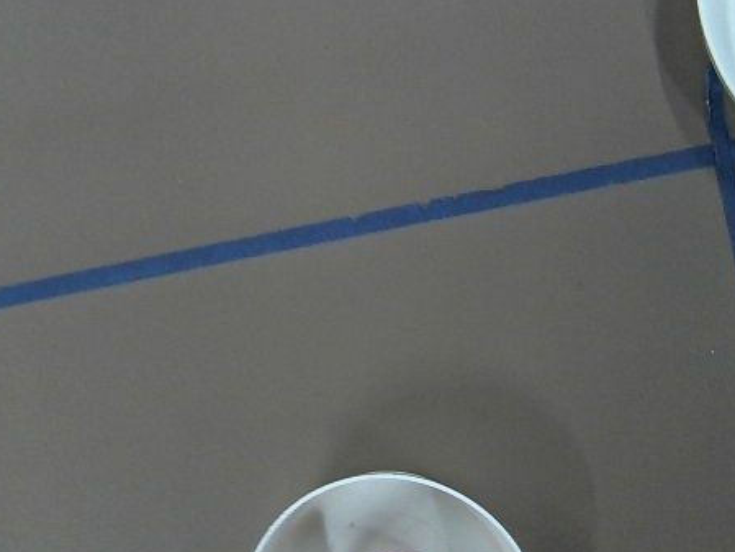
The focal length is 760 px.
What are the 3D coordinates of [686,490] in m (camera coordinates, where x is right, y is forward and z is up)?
(0.140, 0.339, -0.094)

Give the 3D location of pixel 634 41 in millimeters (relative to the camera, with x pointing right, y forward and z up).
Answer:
(118, 339, 104)

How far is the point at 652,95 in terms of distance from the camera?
0.338 metres

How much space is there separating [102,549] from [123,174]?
0.574ft

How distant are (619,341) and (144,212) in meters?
0.223

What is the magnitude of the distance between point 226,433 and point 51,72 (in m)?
0.187

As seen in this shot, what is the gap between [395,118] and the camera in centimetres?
34.5

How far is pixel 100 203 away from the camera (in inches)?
13.86

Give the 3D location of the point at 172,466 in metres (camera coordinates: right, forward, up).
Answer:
(-0.090, 0.352, -0.088)

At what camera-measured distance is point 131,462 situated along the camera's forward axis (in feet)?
1.156

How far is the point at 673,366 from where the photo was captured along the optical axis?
0.339 meters

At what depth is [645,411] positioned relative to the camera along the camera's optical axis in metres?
0.340

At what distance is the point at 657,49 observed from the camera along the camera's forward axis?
338 mm

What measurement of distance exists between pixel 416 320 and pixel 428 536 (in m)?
0.095

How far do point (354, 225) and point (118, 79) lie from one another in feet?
0.425

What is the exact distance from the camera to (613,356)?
34.0 cm

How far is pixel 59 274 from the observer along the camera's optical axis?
35.3 centimetres

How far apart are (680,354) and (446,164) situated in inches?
5.22
